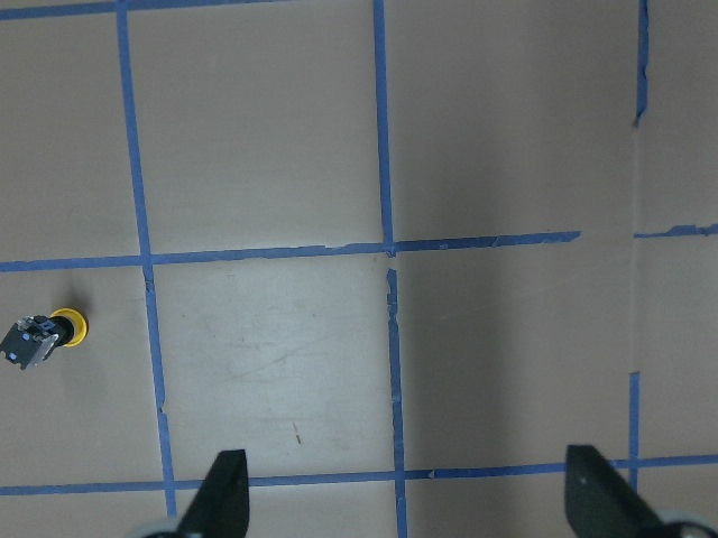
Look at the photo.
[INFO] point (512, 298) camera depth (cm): 51.2
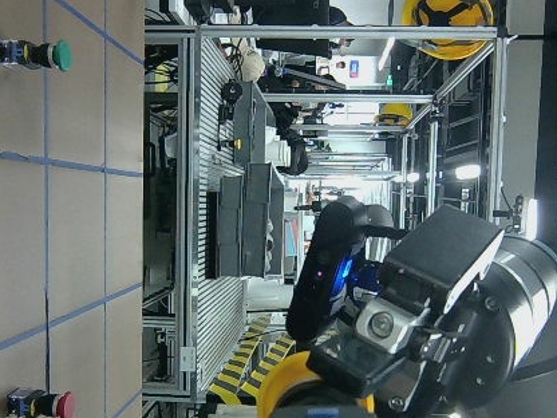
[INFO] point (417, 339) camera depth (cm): 23.4
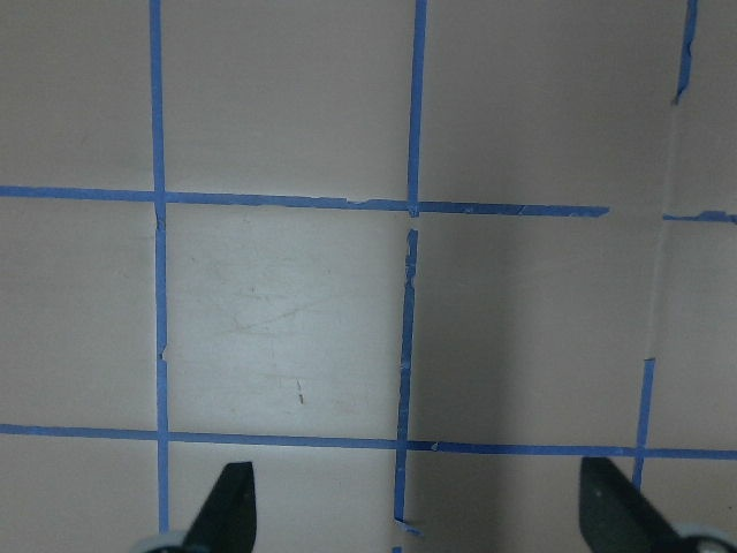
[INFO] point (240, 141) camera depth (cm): 49.2
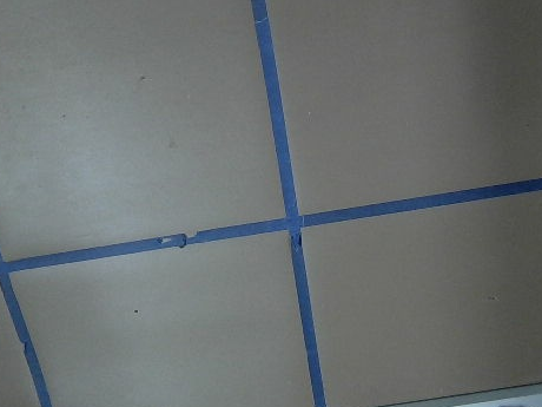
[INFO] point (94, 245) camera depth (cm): 45.0
